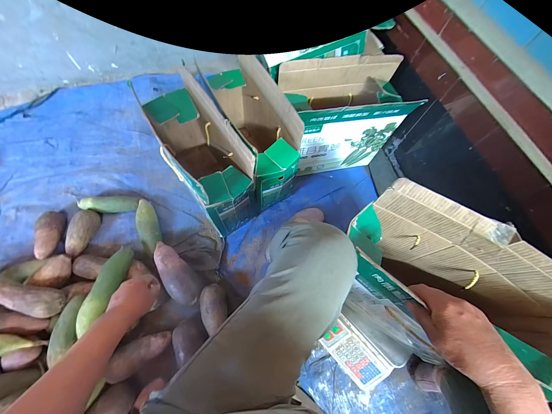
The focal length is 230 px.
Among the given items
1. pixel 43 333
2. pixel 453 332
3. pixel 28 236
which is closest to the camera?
pixel 453 332

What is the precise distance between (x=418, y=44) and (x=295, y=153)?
40.9 centimetres

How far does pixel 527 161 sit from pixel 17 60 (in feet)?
4.874

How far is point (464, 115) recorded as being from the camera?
0.619 metres

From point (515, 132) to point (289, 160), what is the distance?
1.506 ft

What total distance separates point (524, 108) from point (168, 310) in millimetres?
962

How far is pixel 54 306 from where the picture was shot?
0.566 m

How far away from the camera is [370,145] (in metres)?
0.758

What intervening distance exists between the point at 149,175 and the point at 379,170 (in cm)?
82.5

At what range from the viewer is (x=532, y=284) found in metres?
0.378

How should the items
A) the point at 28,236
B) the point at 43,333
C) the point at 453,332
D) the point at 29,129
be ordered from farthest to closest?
the point at 29,129
the point at 28,236
the point at 43,333
the point at 453,332

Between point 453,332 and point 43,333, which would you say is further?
point 43,333

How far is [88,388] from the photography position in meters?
0.291

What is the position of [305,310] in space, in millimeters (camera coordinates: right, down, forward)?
(37, 129, 294)

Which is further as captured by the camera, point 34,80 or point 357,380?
point 34,80

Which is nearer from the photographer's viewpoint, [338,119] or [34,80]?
[338,119]

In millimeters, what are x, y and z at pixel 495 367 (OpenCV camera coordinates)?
(227, 166, 243)

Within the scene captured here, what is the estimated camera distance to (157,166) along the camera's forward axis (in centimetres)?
85.0

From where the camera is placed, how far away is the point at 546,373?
0.358 m

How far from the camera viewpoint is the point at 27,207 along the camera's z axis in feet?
2.503

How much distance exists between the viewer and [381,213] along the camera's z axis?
464 mm

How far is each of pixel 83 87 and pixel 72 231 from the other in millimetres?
615

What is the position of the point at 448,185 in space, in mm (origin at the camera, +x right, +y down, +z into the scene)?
(524, -65, 712)
